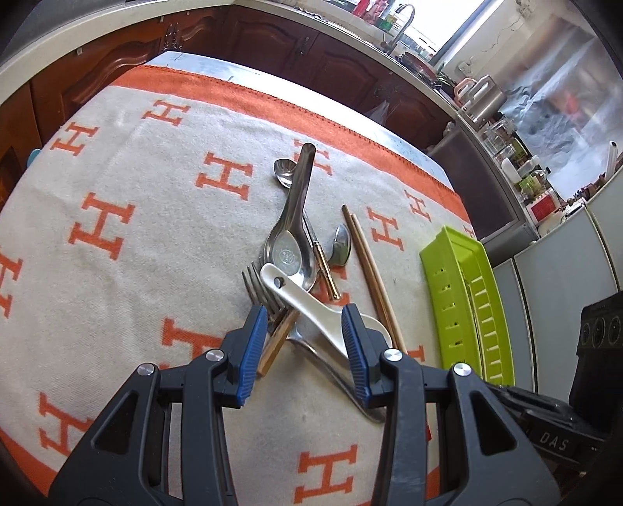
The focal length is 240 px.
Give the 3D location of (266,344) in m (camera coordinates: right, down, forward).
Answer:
(-0.024, 0.061, 0.136)

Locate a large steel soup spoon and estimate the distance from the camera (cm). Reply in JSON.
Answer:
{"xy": [292, 234], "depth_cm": 18.6}

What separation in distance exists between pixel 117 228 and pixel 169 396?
12.2 cm

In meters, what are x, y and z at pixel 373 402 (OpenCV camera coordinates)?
(0.023, 0.053, 0.065)

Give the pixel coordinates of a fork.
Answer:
(259, 290)

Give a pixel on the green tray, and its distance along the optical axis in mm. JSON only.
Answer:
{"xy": [460, 296], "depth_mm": 197}

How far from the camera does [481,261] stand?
0.890 ft

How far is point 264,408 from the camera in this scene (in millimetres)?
118

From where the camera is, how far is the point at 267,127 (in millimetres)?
248

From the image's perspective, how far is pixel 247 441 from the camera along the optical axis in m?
0.102

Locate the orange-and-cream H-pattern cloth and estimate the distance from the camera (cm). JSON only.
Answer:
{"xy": [117, 187], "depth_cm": 13.8}

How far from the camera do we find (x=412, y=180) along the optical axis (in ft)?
1.162

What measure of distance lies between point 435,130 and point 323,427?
4.001 ft

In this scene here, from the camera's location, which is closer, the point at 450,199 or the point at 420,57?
the point at 450,199

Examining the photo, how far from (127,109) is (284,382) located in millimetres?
295

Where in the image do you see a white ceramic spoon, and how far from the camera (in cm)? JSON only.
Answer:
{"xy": [312, 308], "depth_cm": 14.2}

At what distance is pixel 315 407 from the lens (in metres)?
0.131

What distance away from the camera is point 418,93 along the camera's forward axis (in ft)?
2.603

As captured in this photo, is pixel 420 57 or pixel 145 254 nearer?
pixel 145 254

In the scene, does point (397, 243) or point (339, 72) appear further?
point (339, 72)

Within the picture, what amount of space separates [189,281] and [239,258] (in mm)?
39

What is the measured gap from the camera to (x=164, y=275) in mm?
131
